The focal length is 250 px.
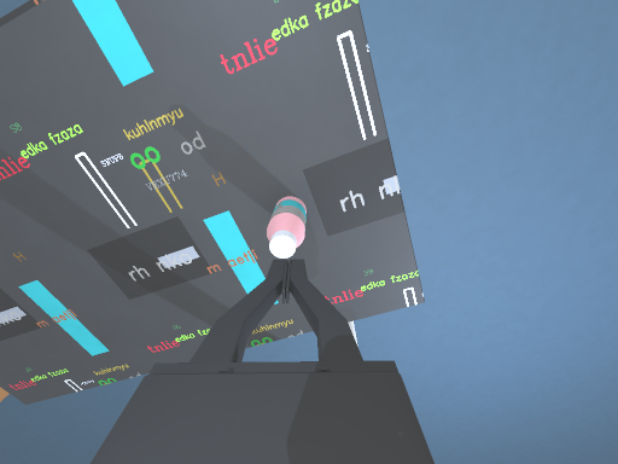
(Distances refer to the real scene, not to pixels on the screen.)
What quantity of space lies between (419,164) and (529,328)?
1.324m

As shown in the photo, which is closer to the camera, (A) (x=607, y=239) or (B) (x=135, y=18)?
(B) (x=135, y=18)

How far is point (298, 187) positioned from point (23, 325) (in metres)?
0.615

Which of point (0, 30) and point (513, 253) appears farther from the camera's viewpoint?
point (513, 253)

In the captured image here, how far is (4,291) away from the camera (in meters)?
0.462

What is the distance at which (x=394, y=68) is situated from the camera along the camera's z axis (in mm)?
996

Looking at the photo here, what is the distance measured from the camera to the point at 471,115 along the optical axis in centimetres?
106.4

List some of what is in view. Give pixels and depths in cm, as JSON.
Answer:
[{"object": "bottle", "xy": [286, 227], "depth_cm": 29.4}]

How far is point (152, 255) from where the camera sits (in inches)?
16.64

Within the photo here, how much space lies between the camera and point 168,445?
0.215ft

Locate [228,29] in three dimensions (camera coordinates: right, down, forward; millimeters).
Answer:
(-91, -230, 289)

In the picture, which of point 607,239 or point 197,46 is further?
point 607,239

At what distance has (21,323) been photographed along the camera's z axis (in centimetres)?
49.6

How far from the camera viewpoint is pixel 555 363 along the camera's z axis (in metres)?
1.714

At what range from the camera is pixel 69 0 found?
280mm

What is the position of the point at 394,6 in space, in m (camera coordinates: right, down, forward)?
(0.307, -0.813, 0.914)

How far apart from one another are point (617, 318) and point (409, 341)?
1.231 m

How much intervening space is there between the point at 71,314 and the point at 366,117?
62.9 cm
